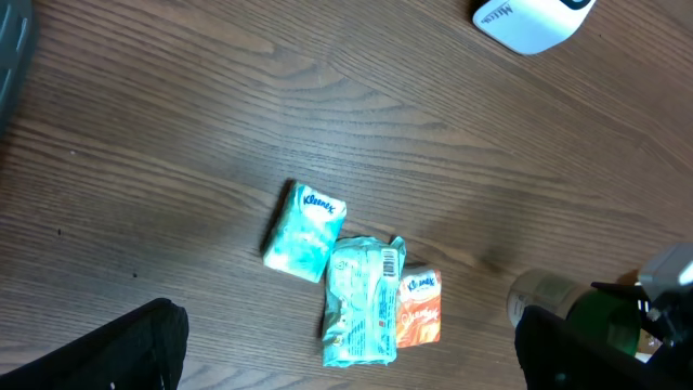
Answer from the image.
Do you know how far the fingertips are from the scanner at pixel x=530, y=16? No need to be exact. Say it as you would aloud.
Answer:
thirty-five centimetres
